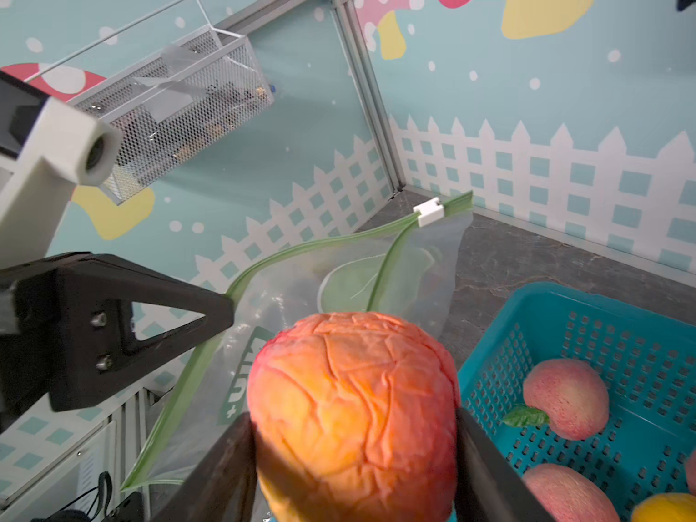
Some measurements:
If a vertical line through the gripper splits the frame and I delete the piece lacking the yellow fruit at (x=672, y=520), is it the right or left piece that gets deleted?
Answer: left
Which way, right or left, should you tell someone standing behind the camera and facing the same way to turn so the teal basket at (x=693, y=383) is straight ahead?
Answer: right
